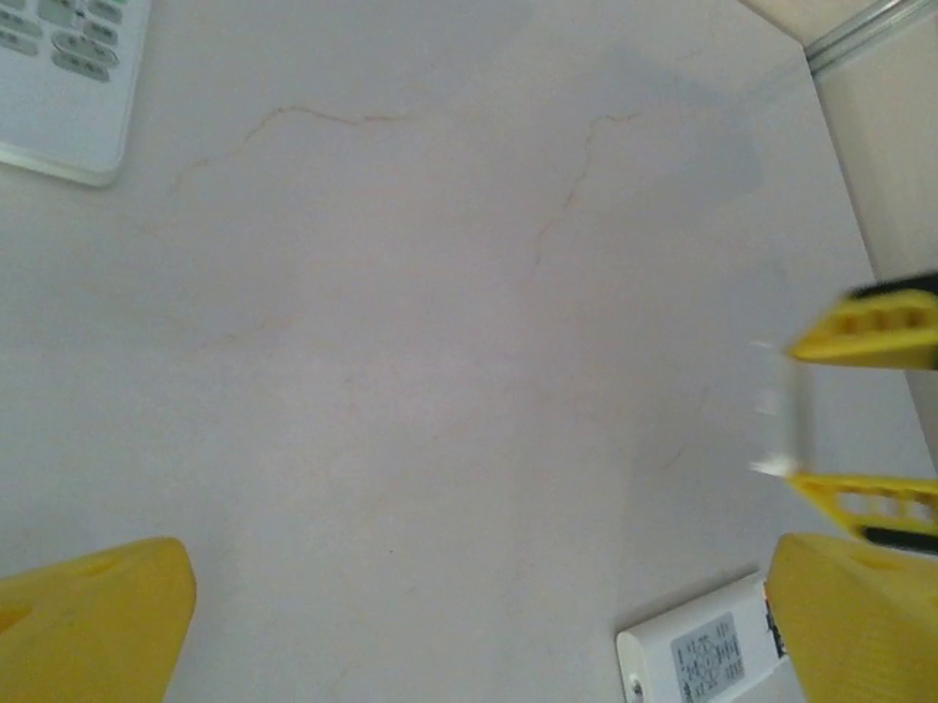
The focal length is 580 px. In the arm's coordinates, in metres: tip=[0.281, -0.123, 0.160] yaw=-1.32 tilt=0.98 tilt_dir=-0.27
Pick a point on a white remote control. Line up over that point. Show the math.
White remote control: pixel (69, 51)
Going straight down, the gripper lands at: (237, 568)
Offset right in the picture ≈ -0.086 m
Offset up in the picture ≈ 0.173 m
Picture right, in the arm's axes = (cos(yaw), sin(yaw)) = (cos(-1.32), sin(-1.32)) = (0.248, -0.969)
Picture up, in the arm's axes = (-sin(yaw), cos(yaw)) = (0.969, 0.248)
Move = offset right · picture right + offset up · picture up = -0.086 · (0.248, -0.969) + 0.173 · (0.969, 0.248) = (0.146, 0.126) m
Goal = tip + move = (0.281, -0.123) + (0.146, 0.126) = (0.427, 0.003) m
Distance to move = √(0.146² + 0.126²) = 0.193 m
Lined up before moving (within 0.02 m)? 0.193 ≥ 0.02, so no
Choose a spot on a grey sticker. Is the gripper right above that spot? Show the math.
Grey sticker: pixel (708, 658)
Going straight down, the gripper lands at: (237, 568)
Offset right in the picture ≈ 0.249 m
Offset up in the picture ≈ -0.048 m
Picture right, in the arm's axes = (cos(yaw), sin(yaw)) = (cos(-1.32), sin(-1.32)) = (0.248, -0.969)
Picture up, in the arm's axes = (-sin(yaw), cos(yaw)) = (0.969, 0.248)
Move = offset right · picture right + offset up · picture up = 0.249 · (0.248, -0.969) + (-0.048) · (0.969, 0.248) = (0.015, -0.253) m
Goal = tip + move = (0.281, -0.123) + (0.015, -0.253) = (0.296, -0.376) m
Distance to move = √(0.015² + (-0.253)²) = 0.253 m
Lined up (within 0.02 m)? 0.253 ≥ 0.02, so no
